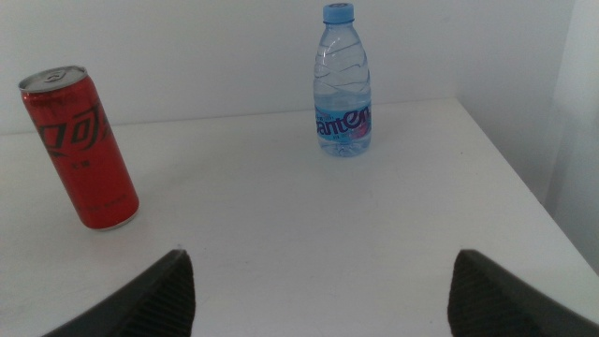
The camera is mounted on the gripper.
Relative to my fingertips, how far to the side is the can?
left 0.194 metres
How much does the wrist need to advance for the fingertips to be even with the can?
0.249 metres
